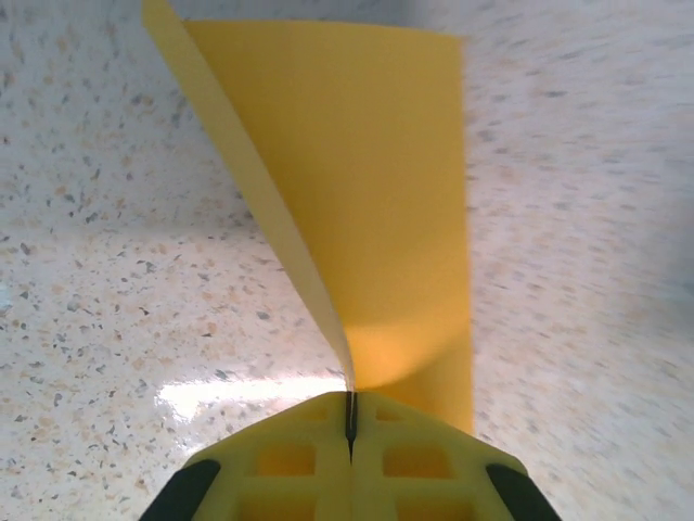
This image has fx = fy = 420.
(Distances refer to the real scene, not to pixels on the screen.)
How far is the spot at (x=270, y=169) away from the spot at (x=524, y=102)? Estimated: 8.9 cm.
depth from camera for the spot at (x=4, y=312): The spot at (x=4, y=312) sits about 13.2 cm away.
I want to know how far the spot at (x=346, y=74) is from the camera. About 13.1 cm.
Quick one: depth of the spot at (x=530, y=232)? Estimated at 15.5 cm.
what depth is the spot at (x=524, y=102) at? Roughly 14.3 cm from the viewpoint.
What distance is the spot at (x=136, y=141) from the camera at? Depth: 12.7 cm.
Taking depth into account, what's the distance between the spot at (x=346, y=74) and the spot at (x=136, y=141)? ~6.8 cm
